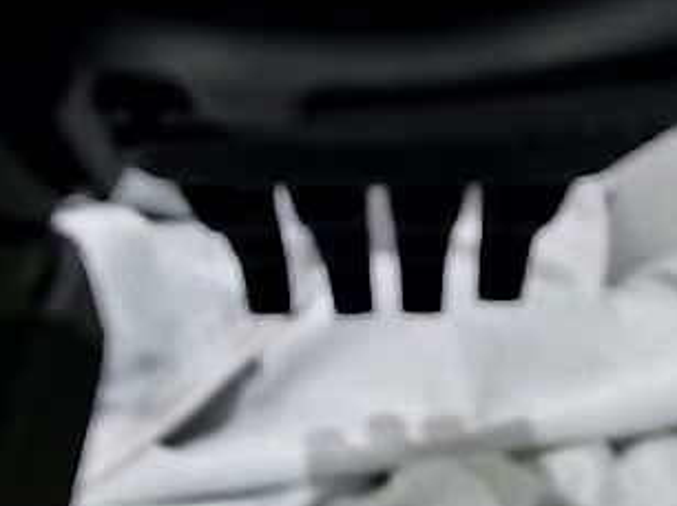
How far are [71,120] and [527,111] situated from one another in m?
0.042

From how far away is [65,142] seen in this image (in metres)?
0.067

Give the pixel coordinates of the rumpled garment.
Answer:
(428, 443)

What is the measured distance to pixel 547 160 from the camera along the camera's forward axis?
0.071 metres

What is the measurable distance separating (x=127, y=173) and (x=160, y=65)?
1.6 cm

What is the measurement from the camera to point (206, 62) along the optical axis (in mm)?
60

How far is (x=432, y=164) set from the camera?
0.072m

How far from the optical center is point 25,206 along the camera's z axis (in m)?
0.069

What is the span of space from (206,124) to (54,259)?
2.0cm

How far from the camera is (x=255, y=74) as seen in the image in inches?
2.38

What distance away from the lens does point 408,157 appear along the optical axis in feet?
0.233

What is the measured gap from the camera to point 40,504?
6.9 cm

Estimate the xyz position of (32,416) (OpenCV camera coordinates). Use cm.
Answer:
(-2.9, 1.6, 6.6)

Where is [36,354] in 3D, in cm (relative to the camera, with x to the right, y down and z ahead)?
(-2.9, 1.0, 6.7)
